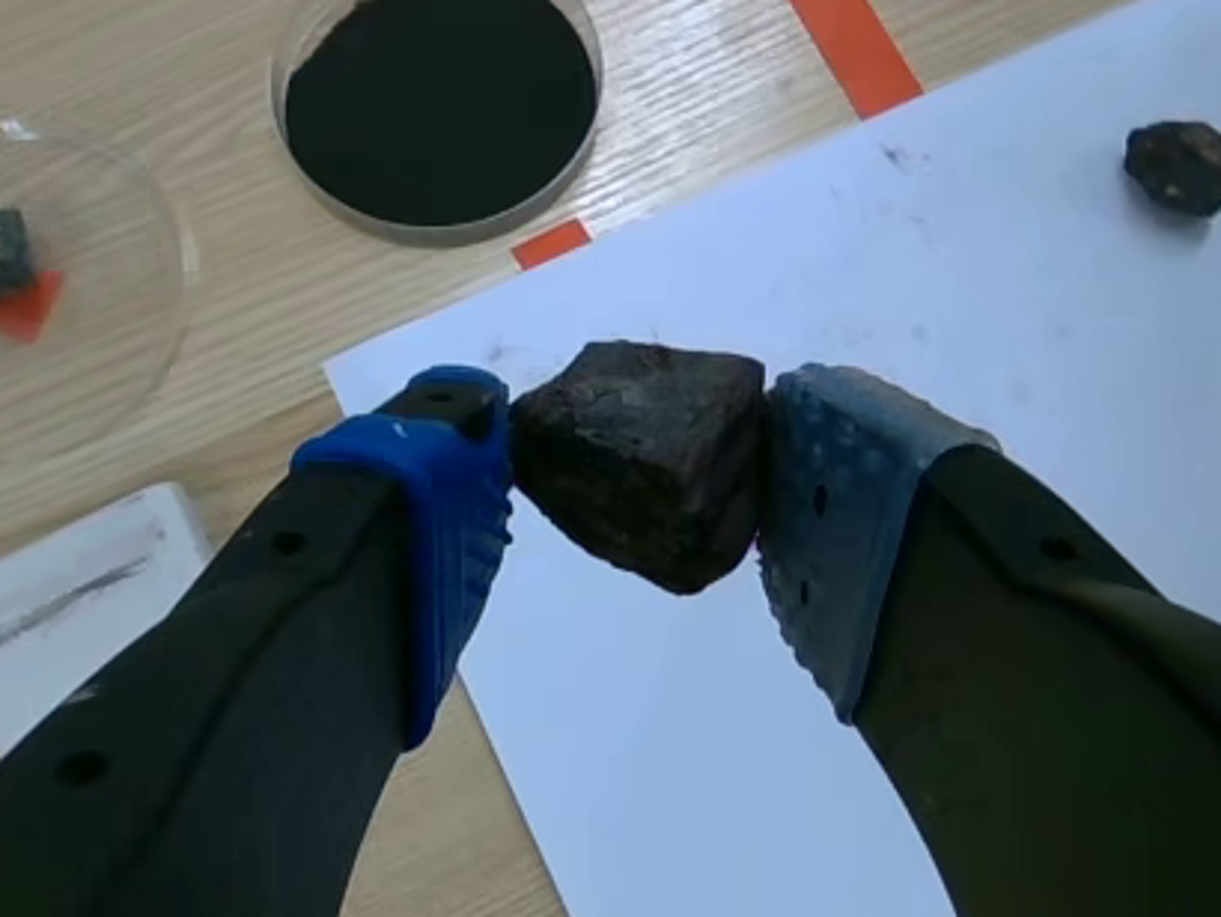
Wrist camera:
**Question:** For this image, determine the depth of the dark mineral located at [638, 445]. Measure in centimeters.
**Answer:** 13.5 centimeters

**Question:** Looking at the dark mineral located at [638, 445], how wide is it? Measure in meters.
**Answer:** 0.031 meters

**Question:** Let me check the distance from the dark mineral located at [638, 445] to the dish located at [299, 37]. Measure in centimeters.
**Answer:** 23.3 centimeters

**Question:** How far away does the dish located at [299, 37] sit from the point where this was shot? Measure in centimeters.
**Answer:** 32.4 centimeters

